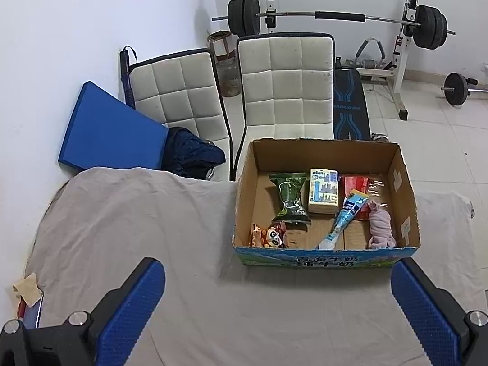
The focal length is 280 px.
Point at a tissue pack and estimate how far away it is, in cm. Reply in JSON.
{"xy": [323, 191], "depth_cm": 57.2}
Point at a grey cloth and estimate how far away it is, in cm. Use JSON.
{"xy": [165, 232], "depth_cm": 57.7}
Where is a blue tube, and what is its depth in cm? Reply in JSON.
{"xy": [343, 221], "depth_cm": 53.1}
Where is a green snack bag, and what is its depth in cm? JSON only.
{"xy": [289, 196], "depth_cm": 57.5}
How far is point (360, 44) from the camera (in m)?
1.94
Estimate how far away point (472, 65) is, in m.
1.93
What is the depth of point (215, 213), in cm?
60.9
